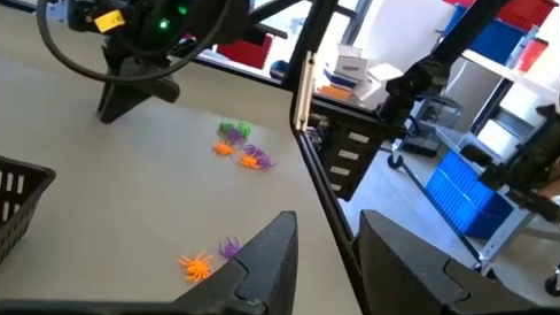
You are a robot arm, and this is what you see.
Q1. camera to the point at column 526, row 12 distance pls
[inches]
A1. 80.9 inches from the camera.

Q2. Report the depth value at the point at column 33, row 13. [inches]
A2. About 25.1 inches.

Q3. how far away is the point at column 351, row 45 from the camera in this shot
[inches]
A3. Close to 133.9 inches.

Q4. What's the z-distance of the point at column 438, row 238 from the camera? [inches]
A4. 87.2 inches or so.

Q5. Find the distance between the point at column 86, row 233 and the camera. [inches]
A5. Somewhere near 11.7 inches.

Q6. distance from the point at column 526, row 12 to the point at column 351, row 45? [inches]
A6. Around 60.7 inches.

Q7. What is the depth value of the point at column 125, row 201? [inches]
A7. 13.5 inches from the camera.

